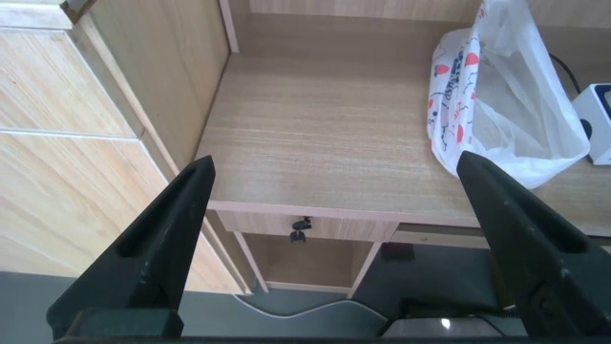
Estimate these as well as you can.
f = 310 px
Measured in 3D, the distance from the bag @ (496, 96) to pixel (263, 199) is 0.44 m.
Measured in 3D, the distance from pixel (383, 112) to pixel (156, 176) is 0.36 m.
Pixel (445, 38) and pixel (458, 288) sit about 0.84 m from each other.
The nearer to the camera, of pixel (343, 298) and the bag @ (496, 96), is the bag @ (496, 96).
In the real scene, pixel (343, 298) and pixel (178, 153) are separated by 0.82 m, point to point.
